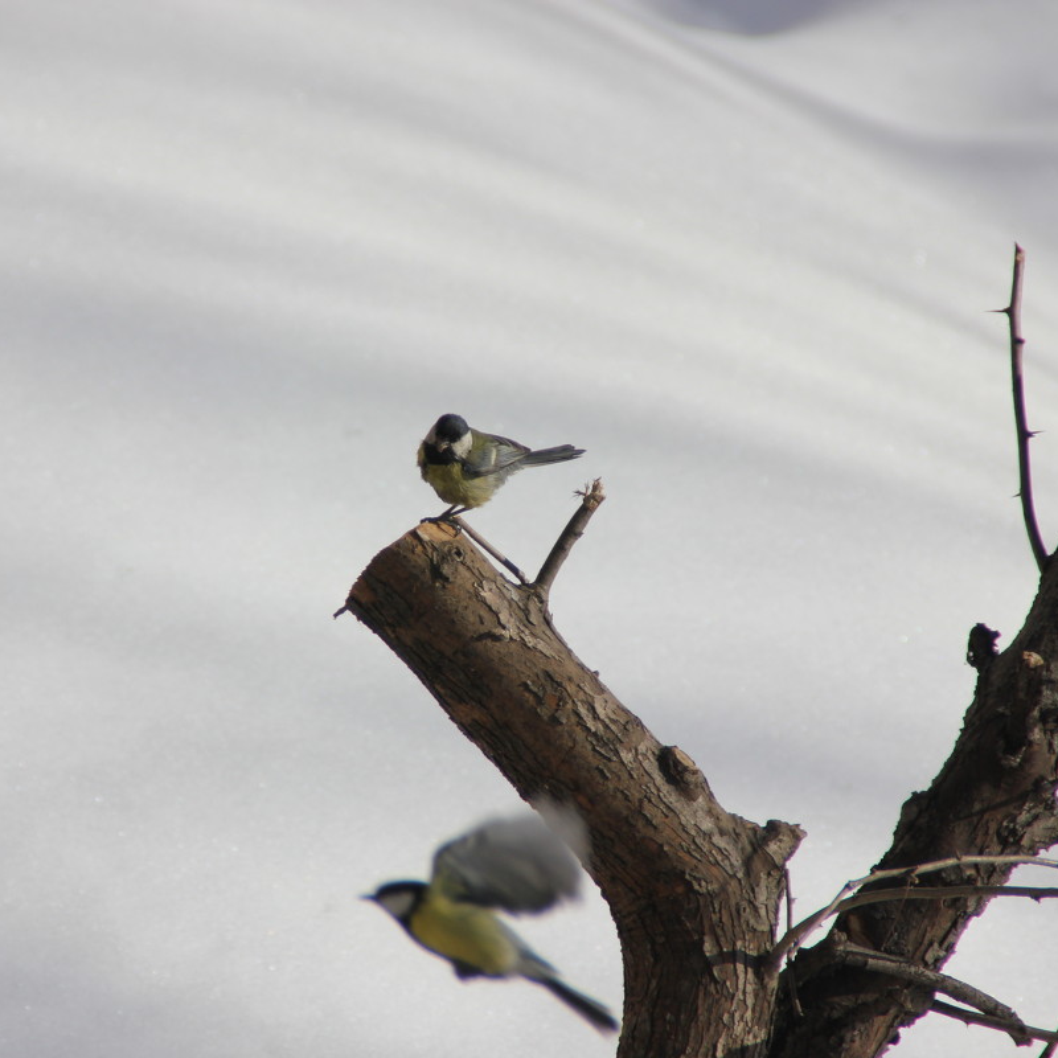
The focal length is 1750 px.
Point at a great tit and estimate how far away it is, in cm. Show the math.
Location: (483, 889)
Edges: (435, 864), (615, 1025)
Size in the image = √((615 − 435)² + (1025 − 864)²) = 241 px
Real size ≈ 11.4 cm
Distance from the camera = focal length × real size / size in the image = 1750 × 11.4 / 241 = 82.8 cm
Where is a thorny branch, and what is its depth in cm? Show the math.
Location: (1020, 414)
Edges: (1015, 244), (1042, 570)
Size in the image = √((1042 − 1015)² + (570 − 244)²) = 327 px
Real size ≈ 14.8 cm
Distance from the camera = focal length × real size / size in the image = 1750 × 14.8 / 327 = 79.2 cm
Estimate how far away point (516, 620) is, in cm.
76.3
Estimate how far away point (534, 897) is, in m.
0.798
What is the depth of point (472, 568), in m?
0.765
